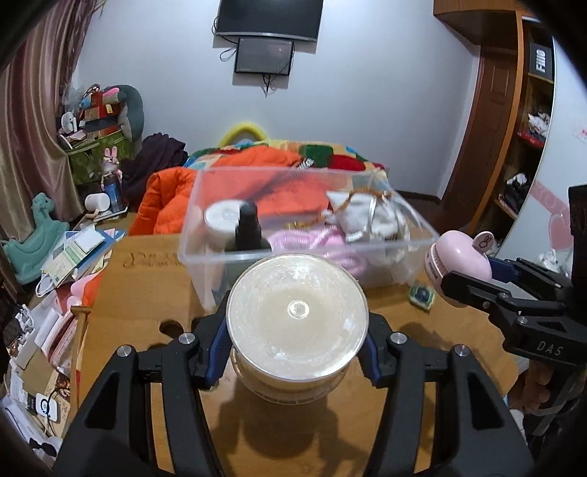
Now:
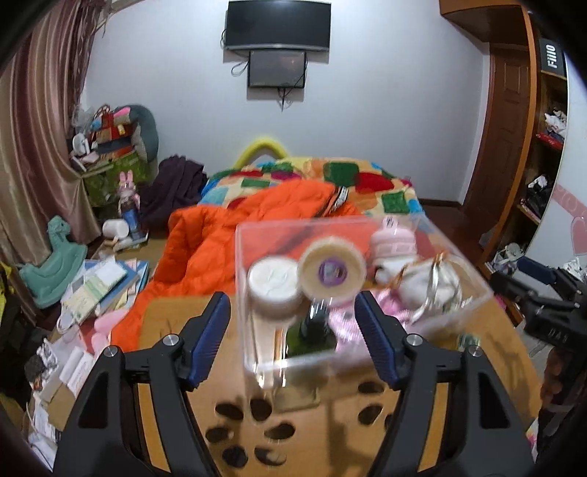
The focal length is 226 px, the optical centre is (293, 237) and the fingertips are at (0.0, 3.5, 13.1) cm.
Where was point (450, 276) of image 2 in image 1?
[395, 214]
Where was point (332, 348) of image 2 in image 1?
[264, 248]
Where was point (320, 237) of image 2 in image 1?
[277, 190]
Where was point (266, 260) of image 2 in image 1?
[224, 202]
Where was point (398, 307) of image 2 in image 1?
[340, 239]
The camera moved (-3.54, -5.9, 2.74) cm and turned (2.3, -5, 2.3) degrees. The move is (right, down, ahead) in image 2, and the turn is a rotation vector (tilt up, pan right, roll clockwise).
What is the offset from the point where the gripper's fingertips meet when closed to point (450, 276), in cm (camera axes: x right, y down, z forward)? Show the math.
In image 1: (395, 214)
Lens distortion: too large to triangulate
Depth ~ 17.9 cm
Right of the camera ~ 15.3 cm
Down from the camera ~ 3.8 cm
Offset = (right, down, depth) - fingertips = (15.3, 3.8, 17.9) - (0.0, 3.5, 13.1) = (15.3, 0.3, 4.8) cm
If I closed now, would that point be between the fingertips? no
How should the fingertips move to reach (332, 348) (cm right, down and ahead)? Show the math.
In image 1: (264, 248)
Lens distortion: too large to triangulate
Depth ~ 15.4 cm
Right of the camera ~ 2.9 cm
Down from the camera ~ 8.4 cm
Offset = (right, down, depth) - fingertips = (2.9, 8.4, 15.4) - (0.0, 3.5, 13.1) = (2.9, 4.9, 2.3) cm
If I closed now, would that point be between the fingertips? no
